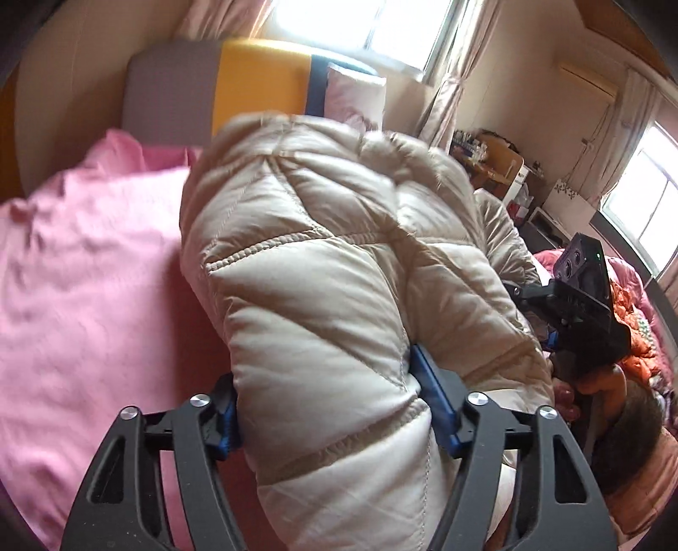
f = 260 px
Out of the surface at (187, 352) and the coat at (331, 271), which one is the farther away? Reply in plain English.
That's the surface at (187, 352).
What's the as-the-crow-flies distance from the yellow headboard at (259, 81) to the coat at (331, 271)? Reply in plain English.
Around 1080 millimeters.
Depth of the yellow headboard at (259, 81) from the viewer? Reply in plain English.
I'd estimate 767 millimeters.
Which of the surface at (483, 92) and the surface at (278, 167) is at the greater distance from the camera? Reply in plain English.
Farther: the surface at (483, 92)
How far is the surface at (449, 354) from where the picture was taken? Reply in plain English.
That's 116 millimeters.
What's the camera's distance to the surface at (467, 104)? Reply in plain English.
It's about 1575 millimeters away.
